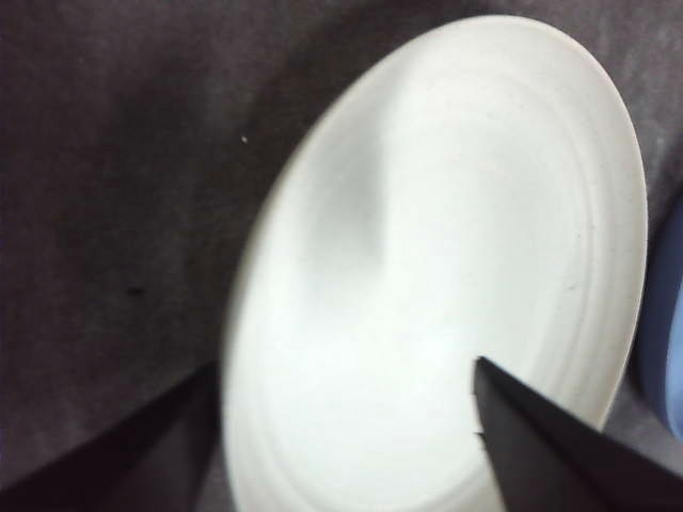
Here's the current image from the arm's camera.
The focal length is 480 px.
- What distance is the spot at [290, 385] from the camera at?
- ~145 millimeters
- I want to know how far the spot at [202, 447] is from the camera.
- ~109 millimeters
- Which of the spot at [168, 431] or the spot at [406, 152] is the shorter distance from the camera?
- The spot at [168, 431]
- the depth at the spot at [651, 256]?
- ~273 millimeters
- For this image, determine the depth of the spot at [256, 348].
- ~131 millimeters
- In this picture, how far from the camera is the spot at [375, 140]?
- ~142 millimeters
